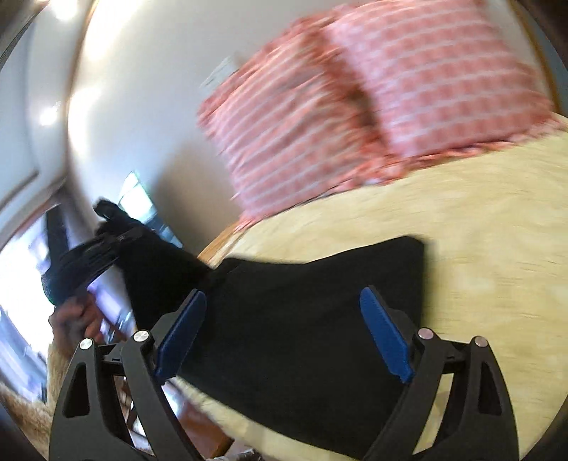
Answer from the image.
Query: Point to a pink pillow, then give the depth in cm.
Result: 435,88, 24.9 cm
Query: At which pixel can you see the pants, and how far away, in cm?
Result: 302,337, 19.5 cm
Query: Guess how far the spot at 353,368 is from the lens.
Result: approximately 13.8 cm
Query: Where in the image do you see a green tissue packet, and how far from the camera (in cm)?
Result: I can't spot any green tissue packet.
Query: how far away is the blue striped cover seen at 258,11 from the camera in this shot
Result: I can't see the blue striped cover here.
